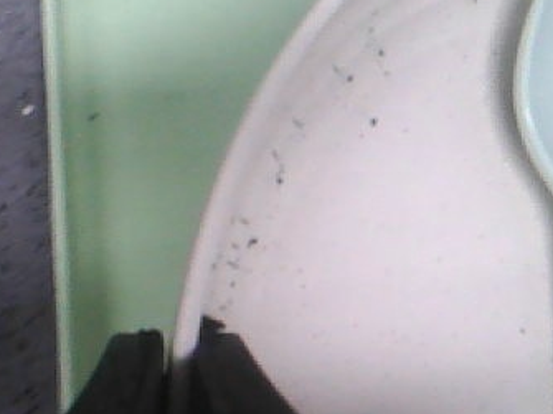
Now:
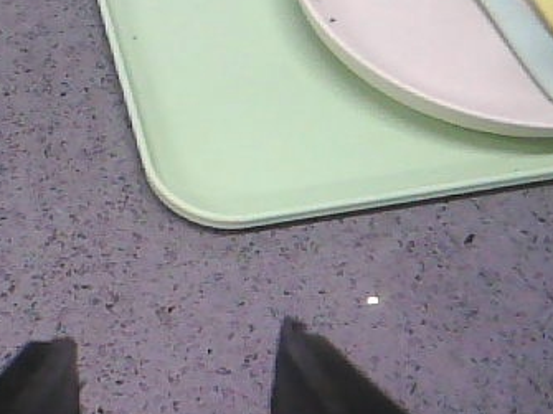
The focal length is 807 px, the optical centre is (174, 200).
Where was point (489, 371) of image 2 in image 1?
out of view
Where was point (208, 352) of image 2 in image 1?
out of view
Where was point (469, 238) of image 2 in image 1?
out of view
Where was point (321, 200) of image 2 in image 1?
out of view
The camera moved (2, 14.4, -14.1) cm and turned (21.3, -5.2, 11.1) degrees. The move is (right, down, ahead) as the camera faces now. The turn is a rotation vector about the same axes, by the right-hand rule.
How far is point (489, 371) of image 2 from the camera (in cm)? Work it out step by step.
Same point in image 1: out of view, so can't triangulate
Estimated depth ~ 29.5 cm
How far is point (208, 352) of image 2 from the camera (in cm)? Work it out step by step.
Same point in image 1: out of view, so can't triangulate
Estimated depth ~ 29.1 cm
